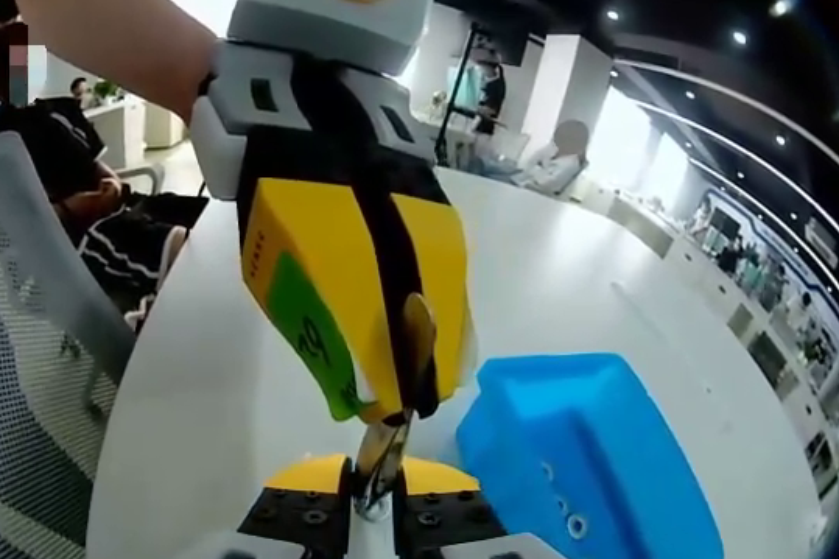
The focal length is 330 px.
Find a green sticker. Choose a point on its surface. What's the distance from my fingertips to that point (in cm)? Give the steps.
Where the fingertips would meet: pixel (383, 461), depth ≈ 12.5 cm
Green sticker: pixel (298, 310), depth ≈ 6.3 cm
Ahead = object depth − fingertip depth = 6.3 − 12.5 = -6.2 cm
Right of the fingertips ≈ -1.9 cm
Down from the fingertips ≈ -6.2 cm
Straight-line distance = √(ahead² + right² + down²) = √((-6.2)² + (-1.9)² + (-6.2)²) = 9.0 cm
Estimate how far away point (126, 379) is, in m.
0.147
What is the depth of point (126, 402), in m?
0.136
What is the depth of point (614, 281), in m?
0.425
